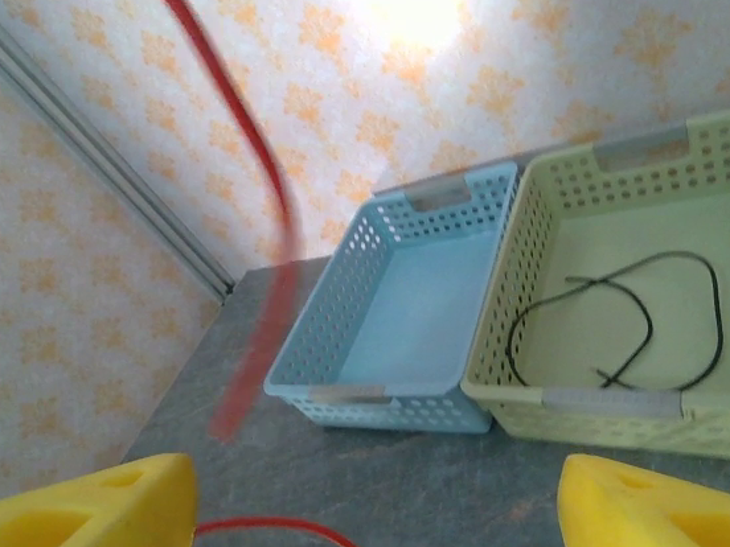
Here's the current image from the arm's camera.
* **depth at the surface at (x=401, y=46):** 521mm.
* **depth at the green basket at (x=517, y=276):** 470mm.
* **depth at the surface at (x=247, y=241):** 839mm.
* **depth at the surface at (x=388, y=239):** 680mm.
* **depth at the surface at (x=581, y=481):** 83mm.
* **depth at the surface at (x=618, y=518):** 71mm.
